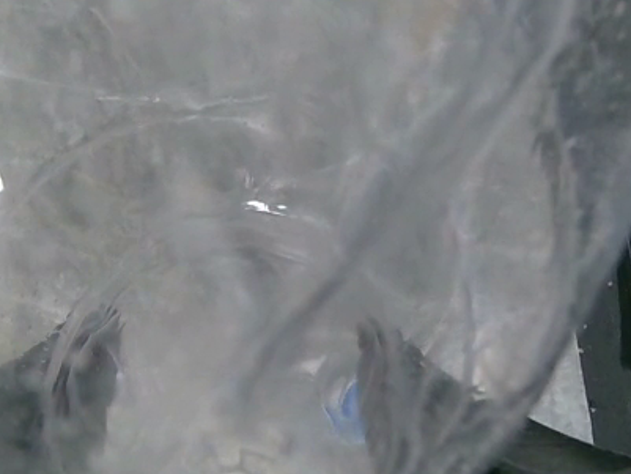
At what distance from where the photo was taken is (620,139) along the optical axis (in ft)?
0.912

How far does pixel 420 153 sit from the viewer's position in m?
0.277

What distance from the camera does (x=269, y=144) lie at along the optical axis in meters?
0.280

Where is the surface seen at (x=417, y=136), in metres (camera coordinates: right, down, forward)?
(0.044, -0.044, 0.278)

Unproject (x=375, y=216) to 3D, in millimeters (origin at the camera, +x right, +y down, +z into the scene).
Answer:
(26, -9, 274)

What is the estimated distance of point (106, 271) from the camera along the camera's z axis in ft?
0.896

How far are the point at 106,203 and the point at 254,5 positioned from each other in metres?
0.114

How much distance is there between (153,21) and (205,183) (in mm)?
82

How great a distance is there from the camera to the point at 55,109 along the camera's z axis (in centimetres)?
28.4

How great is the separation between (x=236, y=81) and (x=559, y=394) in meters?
0.197

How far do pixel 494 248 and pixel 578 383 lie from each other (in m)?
0.067

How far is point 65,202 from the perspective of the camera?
0.278m

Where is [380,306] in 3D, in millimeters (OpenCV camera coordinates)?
(28, 30, 270)

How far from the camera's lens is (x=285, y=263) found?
272 millimetres

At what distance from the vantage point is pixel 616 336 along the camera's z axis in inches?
10.71

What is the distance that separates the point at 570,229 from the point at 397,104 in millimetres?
92

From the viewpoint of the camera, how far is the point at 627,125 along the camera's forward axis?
0.914ft

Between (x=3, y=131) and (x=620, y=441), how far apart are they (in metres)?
0.310
